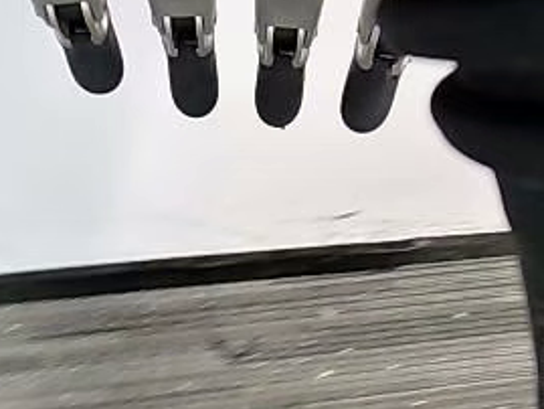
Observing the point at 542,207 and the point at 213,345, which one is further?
the point at 213,345

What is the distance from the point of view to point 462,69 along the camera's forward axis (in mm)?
64

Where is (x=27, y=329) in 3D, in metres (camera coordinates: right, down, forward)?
(-0.223, 0.113, 0.558)

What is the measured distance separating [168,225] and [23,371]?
0.199m

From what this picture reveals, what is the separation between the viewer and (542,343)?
0.073 m

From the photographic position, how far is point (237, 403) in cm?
57.5

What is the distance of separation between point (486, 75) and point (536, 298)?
0.97 inches

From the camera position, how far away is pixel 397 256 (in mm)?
661

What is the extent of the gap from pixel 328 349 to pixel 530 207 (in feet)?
1.865

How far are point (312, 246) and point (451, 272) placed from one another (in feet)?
0.564

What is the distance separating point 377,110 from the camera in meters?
0.160

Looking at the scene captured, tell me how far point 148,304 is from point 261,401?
0.141m

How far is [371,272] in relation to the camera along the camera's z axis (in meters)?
0.649

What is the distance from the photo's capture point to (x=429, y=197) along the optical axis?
522mm

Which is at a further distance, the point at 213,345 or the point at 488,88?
the point at 213,345

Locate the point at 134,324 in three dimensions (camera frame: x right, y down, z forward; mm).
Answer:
(-129, 112, 579)

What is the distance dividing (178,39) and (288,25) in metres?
0.027

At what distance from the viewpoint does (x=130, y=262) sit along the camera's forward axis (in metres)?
0.567

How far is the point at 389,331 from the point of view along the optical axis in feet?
2.074

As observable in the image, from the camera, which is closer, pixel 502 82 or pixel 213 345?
pixel 502 82

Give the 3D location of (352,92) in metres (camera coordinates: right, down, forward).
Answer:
(0.019, -0.027, 0.156)
